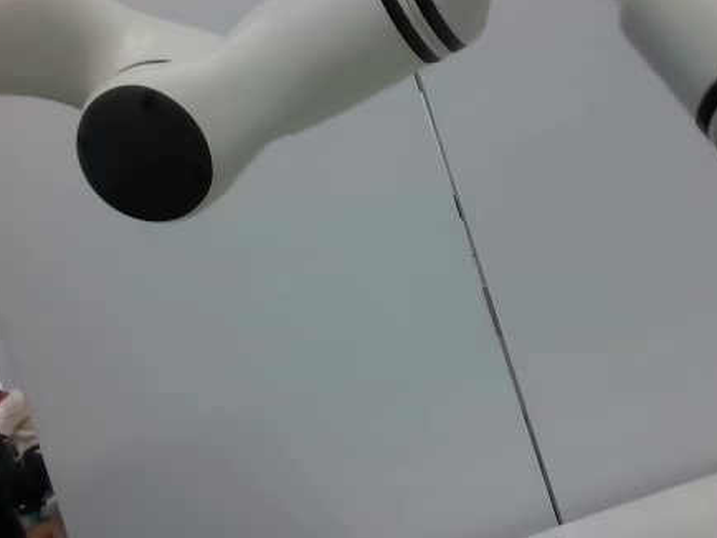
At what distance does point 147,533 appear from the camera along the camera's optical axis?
857mm

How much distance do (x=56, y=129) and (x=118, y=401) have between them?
234 millimetres

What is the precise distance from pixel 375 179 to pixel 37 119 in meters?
0.286

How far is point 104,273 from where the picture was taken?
2.803 feet

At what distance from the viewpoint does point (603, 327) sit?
2.813 feet

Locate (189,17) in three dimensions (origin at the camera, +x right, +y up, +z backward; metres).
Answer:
(-0.142, 0.212, -0.847)

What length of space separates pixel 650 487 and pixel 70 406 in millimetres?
497

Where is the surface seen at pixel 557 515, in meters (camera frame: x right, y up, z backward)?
(0.171, -0.212, -0.858)

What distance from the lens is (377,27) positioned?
1.454ft

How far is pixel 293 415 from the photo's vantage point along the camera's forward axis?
857 millimetres

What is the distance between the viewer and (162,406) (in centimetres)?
85.7

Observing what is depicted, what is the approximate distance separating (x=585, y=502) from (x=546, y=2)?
0.433 m

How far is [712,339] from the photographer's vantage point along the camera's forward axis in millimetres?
857

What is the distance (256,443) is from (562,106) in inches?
15.33

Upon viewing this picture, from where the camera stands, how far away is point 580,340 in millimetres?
858

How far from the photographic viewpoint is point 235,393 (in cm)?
85.8

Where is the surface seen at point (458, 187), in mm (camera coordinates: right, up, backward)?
(86, 70, -854)

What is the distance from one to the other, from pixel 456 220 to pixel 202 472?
0.996ft
